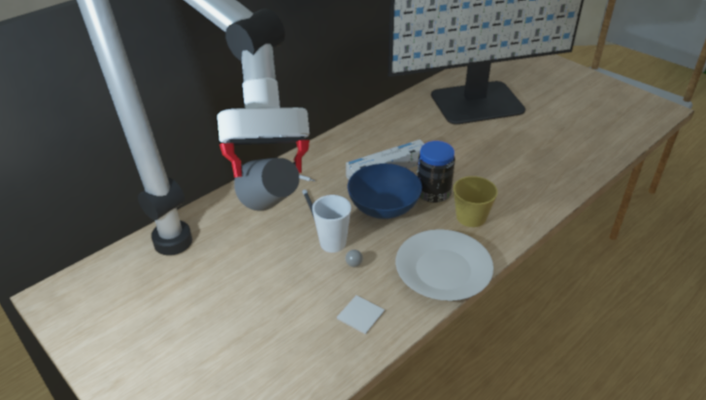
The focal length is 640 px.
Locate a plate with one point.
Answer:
(444, 264)

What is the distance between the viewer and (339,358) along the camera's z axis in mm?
1105

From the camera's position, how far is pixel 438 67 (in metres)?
1.611

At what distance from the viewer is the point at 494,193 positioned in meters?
1.328

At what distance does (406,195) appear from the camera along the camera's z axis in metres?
1.411

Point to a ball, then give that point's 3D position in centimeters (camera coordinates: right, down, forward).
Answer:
(353,258), at (0.2, 11.4, 124.4)

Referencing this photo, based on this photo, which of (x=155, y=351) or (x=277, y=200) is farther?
(x=155, y=351)

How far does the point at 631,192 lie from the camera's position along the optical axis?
2.369 meters

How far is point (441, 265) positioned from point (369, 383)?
0.299 meters

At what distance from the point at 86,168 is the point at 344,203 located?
596 mm

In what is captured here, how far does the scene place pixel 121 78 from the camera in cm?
107.2

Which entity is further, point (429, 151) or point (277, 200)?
point (429, 151)

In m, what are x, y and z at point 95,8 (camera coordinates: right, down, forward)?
(-0.401, -0.299, 1.000)

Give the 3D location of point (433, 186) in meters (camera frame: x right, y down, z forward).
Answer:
(0.174, -0.028, 1.376)

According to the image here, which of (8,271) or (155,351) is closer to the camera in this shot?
(155,351)

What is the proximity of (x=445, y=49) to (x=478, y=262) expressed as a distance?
1.945 feet

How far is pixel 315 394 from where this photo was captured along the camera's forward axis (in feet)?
3.453

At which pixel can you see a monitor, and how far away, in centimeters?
[481, 26], 156.5 centimeters

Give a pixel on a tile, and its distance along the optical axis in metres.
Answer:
(360, 315), 1.171 metres

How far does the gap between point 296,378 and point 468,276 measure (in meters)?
0.389

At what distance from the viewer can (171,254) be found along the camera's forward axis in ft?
4.235
